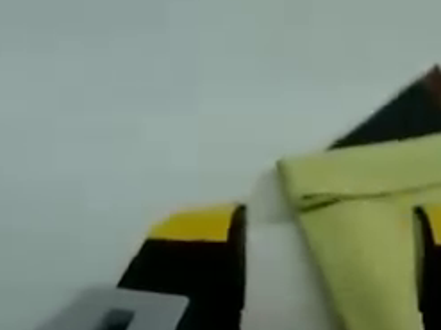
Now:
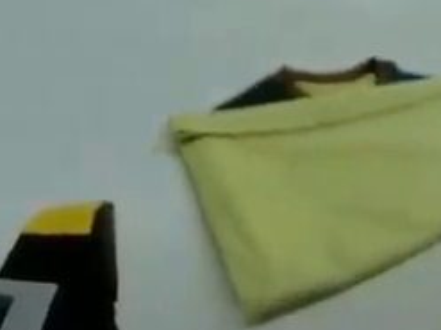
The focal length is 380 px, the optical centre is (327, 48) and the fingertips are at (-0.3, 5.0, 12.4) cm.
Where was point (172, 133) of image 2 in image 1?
[291, 195]
